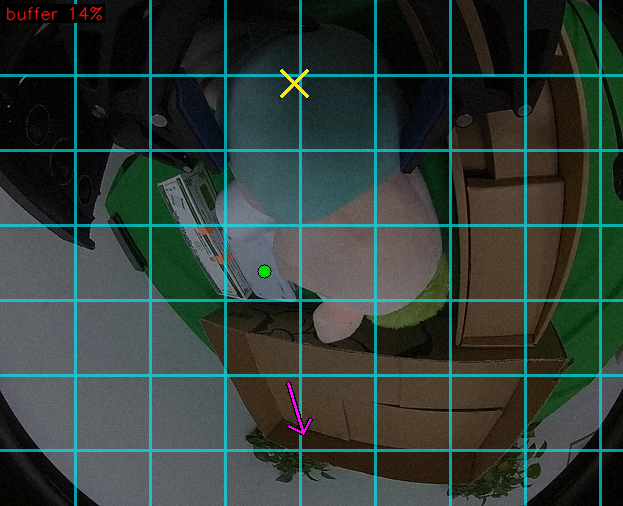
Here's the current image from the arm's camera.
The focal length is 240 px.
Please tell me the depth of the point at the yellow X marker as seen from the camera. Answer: 3.3 inches
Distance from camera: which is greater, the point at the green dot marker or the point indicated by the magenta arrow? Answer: the point indicated by the magenta arrow
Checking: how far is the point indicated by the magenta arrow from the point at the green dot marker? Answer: 14.7 inches
